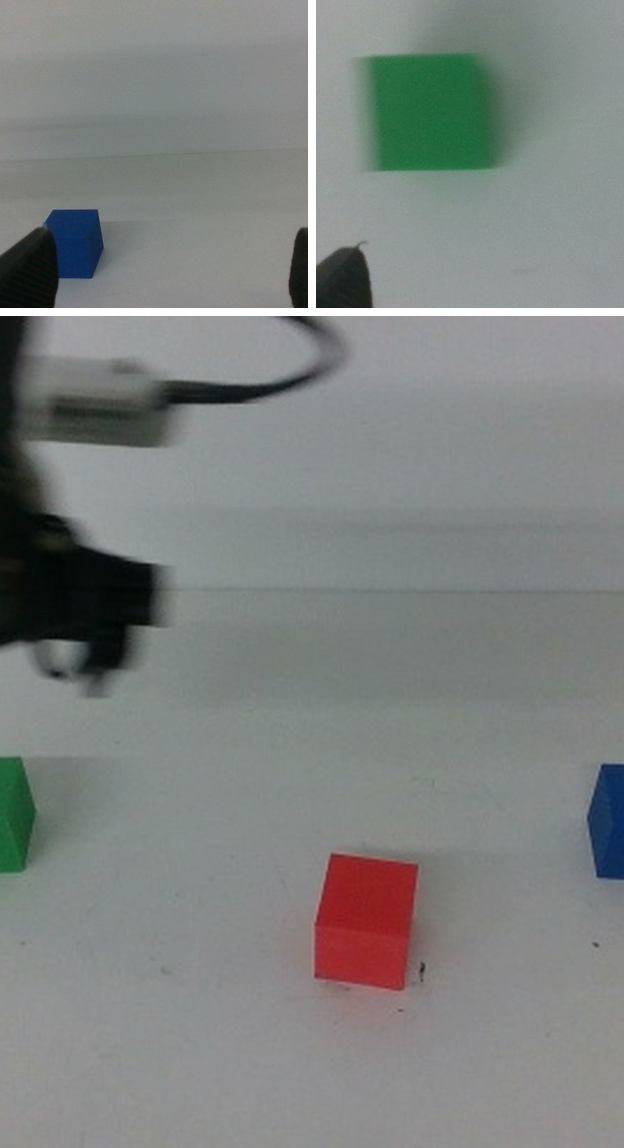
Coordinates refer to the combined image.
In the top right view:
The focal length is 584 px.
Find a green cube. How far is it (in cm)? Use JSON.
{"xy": [431, 112], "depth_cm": 24.0}
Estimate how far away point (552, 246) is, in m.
0.29
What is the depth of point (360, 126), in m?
0.30
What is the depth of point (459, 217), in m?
0.29
